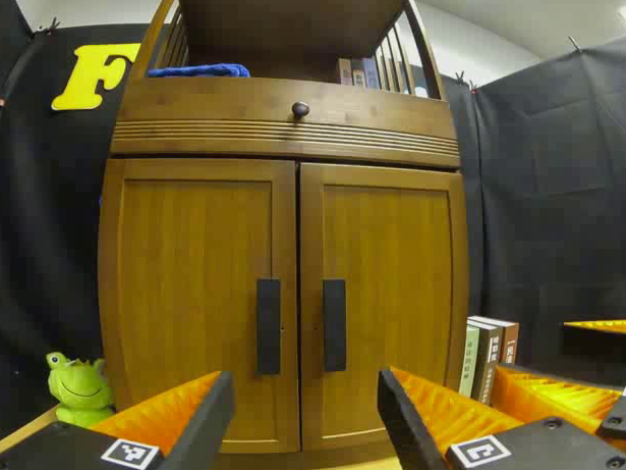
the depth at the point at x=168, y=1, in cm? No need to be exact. roughly 44 cm
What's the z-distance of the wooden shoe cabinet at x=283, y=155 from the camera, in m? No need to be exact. roughly 0.42 m
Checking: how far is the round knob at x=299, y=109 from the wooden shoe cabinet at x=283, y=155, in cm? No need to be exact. roughly 8 cm
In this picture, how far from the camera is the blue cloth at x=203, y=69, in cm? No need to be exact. roughly 45 cm
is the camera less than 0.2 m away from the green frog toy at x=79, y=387 no
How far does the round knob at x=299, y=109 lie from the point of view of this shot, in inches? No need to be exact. roughly 16 in
